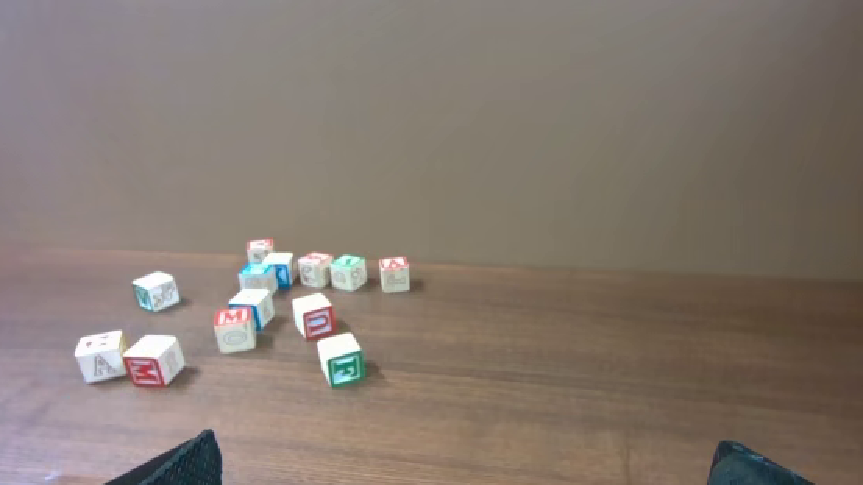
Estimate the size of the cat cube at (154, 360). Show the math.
Physical size ≈ 4.1 cm
Edge pixels: (154, 336), (154, 385)
Apparent size = 385 - 336 = 49 px
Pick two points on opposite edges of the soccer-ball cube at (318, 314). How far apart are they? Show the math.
Physical size ≈ 3.6 cm
Edge pixels: (295, 322), (332, 311)
Apparent size = sqrt((332 - 295)^2 + (322 - 311)^2) = 39 px
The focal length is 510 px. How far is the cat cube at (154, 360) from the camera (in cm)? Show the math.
Depth = focal length * physical size / apparent size = 510 * 4.1 / 49 = 42.7 cm
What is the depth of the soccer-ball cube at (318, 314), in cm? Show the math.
Depth = focal length * physical size / apparent size = 510 * 3.6 / 39 = 47.1 cm
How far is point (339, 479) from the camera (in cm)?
32.9
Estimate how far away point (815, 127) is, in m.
0.526
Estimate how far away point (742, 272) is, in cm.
60.5
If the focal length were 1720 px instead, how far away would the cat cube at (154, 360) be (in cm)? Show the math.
Depth = focal length * physical size / apparent size = 1720 * 4.1 / 49 = 143.9 cm
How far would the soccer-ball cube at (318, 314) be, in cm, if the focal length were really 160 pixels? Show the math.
Depth = focal length * physical size / apparent size = 160 * 3.6 / 39 = 14.8 cm
